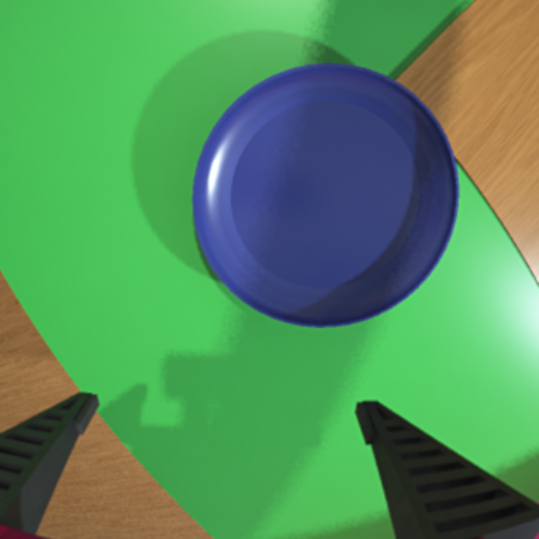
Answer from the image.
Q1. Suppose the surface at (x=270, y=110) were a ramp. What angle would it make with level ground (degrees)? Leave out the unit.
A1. 22

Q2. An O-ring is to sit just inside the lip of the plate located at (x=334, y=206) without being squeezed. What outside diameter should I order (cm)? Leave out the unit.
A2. 15

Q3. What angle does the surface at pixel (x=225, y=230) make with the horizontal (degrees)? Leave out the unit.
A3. 24

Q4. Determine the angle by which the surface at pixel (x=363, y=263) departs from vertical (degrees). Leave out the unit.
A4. 90

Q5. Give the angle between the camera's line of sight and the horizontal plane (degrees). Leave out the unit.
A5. 66

